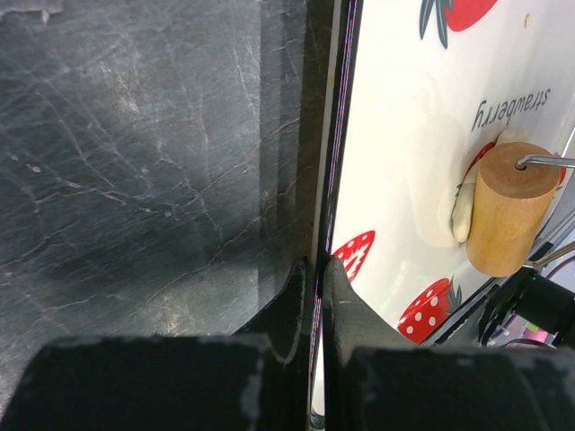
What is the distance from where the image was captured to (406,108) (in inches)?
5.93

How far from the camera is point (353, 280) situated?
0.609 feet

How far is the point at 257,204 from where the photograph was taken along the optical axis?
0.128 m

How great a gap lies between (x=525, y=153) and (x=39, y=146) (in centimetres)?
21.4

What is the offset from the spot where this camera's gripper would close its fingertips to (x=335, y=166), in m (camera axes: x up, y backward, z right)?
(0.035, 0.025, 0.003)

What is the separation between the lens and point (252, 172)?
121mm

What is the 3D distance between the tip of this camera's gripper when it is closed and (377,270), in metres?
0.060

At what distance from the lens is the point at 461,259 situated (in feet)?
0.921

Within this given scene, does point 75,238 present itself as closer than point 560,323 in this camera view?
Yes

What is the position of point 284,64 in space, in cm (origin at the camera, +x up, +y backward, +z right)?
(4.3, -11.0, -0.1)

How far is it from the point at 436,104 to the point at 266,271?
101mm

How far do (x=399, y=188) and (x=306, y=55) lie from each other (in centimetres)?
8.4

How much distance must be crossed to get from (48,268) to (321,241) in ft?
0.254

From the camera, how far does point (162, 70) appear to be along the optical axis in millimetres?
91

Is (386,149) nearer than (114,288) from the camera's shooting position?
No

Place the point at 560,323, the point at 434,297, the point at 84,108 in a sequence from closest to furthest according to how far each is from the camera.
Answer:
the point at 84,108 < the point at 434,297 < the point at 560,323

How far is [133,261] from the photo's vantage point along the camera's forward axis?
0.108m

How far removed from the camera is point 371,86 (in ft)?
0.430

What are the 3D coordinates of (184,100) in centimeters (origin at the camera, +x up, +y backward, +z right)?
(2.8, -9.7, -2.5)

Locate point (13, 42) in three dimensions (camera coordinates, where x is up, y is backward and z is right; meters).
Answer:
(0.031, -0.073, -0.048)

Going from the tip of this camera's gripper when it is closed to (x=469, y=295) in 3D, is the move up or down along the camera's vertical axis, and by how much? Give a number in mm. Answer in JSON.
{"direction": "down", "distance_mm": 56}

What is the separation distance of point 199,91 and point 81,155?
0.100ft

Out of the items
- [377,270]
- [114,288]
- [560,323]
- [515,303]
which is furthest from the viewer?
[515,303]

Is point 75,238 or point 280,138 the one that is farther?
point 280,138

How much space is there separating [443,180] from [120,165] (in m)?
0.163

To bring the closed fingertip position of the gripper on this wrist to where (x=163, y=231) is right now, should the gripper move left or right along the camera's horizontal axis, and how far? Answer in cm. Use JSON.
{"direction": "left", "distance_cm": 4.6}

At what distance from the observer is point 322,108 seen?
0.417 feet
